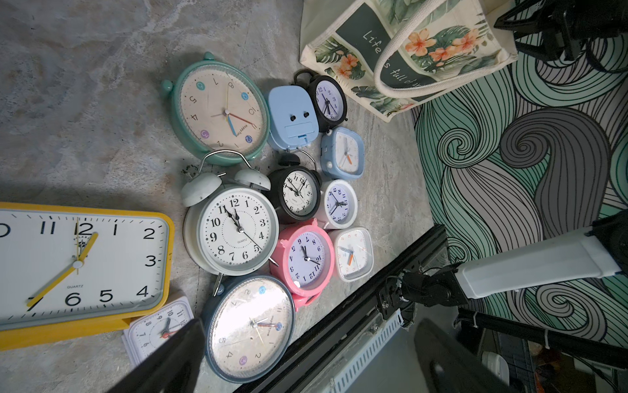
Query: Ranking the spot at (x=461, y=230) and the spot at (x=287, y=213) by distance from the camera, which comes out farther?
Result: the spot at (x=461, y=230)
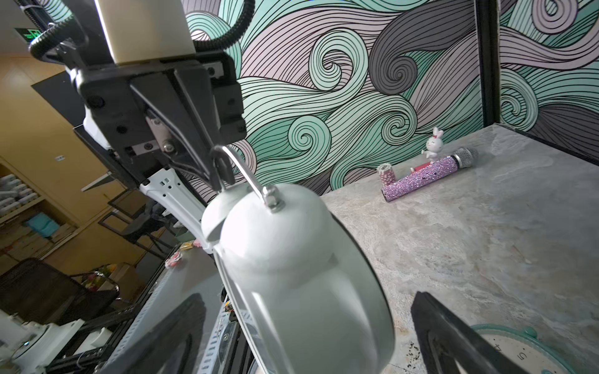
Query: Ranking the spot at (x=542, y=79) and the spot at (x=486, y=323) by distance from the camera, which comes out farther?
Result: the spot at (x=542, y=79)
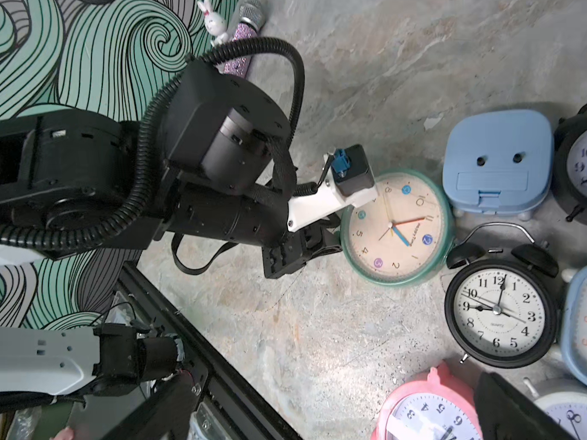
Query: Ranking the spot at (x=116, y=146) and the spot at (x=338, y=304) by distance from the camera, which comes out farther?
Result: the spot at (x=338, y=304)
